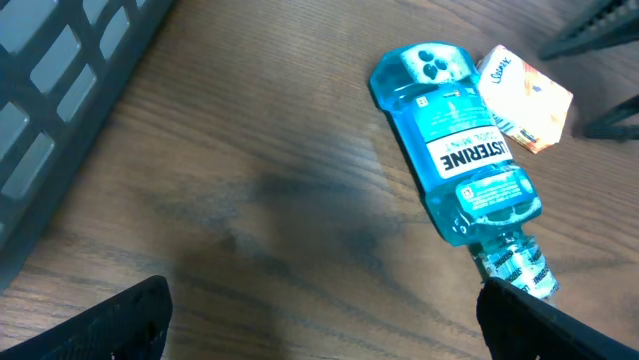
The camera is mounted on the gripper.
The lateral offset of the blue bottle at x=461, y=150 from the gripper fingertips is 86 millimetres to the right.
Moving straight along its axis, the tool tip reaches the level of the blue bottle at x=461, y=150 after 115 millimetres.
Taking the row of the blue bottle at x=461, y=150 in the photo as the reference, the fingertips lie below it.
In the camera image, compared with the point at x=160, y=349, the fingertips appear higher.
